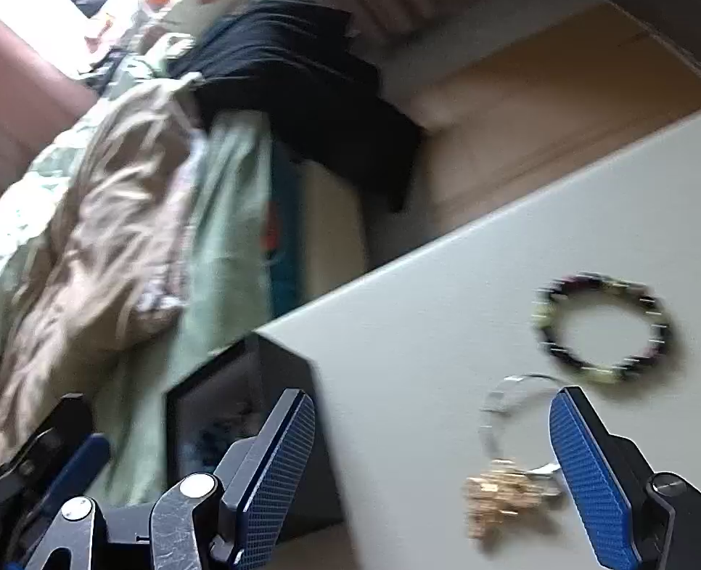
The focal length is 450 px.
(1) What distance is point x=677, y=558 from the camera at (mm)? Reply in plain English.
Solution: Depth: 46mm.
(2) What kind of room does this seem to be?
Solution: A bedroom
(3) Guess how far the point at x=219, y=403 is from the lens. Report lengths in mm. Reply in plain English.
Solution: 308mm from the camera.
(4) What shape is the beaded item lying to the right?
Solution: It is a round ring with an open middle.
(5) So how far away from us is the point at x=499, y=499 in this picture (mm)? Reply in plain English.
Solution: That's 189mm.
(6) Measure point x=338, y=340 to the point at x=219, y=403, straight line. Report lengths in mm. Reply in plain English.
Solution: Best guess: 100mm.
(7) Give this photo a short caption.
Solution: Gripper reaching toward jewelry
